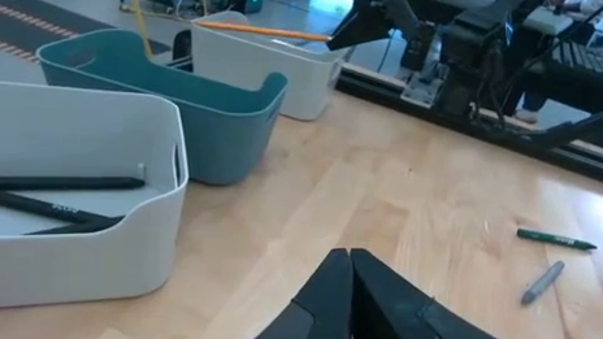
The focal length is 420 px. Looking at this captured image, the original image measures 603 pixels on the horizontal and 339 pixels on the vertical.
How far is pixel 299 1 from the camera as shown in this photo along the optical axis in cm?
550.9

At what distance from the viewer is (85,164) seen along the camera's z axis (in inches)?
13.06

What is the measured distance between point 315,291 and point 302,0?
19.368 feet

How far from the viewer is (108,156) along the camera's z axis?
33.4 cm

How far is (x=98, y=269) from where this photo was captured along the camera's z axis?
0.759ft

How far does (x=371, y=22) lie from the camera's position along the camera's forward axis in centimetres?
51.4

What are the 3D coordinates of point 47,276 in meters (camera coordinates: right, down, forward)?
(-0.136, 0.057, 0.224)

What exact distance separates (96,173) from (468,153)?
458 millimetres

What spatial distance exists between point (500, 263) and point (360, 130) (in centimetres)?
25.9

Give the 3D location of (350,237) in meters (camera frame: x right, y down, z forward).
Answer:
(0.042, 0.058, 0.357)

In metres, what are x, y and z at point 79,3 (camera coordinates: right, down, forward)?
(-1.954, -1.463, 3.847)

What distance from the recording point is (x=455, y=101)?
645 mm

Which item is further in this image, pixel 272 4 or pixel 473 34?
pixel 272 4

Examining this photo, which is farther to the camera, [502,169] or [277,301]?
[502,169]

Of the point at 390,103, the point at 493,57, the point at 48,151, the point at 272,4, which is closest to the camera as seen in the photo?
the point at 48,151

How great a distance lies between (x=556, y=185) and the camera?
1.781 ft

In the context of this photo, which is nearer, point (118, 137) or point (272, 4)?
point (118, 137)

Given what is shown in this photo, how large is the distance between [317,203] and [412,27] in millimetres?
222

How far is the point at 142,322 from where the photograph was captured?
0.242m

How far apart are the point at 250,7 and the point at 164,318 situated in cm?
498.5

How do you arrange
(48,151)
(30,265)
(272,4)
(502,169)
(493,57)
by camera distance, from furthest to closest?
(272,4) → (493,57) → (502,169) → (48,151) → (30,265)

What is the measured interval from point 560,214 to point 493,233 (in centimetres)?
12.7

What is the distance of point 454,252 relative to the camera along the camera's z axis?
14.43 inches
